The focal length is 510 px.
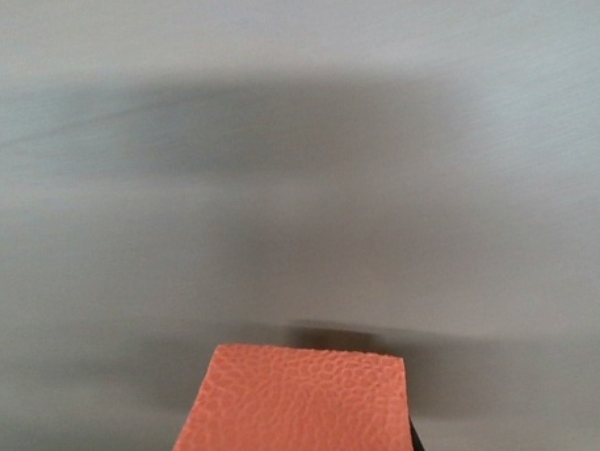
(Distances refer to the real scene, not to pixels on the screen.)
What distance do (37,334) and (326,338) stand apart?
11.3cm

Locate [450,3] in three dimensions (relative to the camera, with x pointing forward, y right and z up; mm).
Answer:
(151, 45, 66)

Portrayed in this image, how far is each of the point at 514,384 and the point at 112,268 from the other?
0.150 m

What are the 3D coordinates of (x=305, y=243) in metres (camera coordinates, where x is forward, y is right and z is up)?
(0.174, 0.002, -0.006)

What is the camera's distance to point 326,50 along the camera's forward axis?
0.161 meters

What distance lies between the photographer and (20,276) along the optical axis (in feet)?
0.650

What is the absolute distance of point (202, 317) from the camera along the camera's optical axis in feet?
0.614

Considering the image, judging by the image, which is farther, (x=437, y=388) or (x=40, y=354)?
(x=40, y=354)

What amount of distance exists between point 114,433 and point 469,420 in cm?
13.9

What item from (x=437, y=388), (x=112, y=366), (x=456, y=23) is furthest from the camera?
(x=112, y=366)

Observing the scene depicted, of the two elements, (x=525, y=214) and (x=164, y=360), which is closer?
(x=525, y=214)

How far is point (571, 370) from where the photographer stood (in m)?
0.165

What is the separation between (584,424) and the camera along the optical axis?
0.168 metres

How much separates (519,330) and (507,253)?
0.028 meters

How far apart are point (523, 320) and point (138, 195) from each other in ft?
0.457

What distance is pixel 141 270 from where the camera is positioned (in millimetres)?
188

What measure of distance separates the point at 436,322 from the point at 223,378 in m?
0.074

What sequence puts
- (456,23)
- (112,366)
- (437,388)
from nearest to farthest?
(456,23), (437,388), (112,366)

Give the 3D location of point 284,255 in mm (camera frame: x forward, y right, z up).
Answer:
(177, -5, -11)

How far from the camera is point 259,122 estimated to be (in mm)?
170

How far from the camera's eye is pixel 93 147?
0.183 meters

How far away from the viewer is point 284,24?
16.2cm
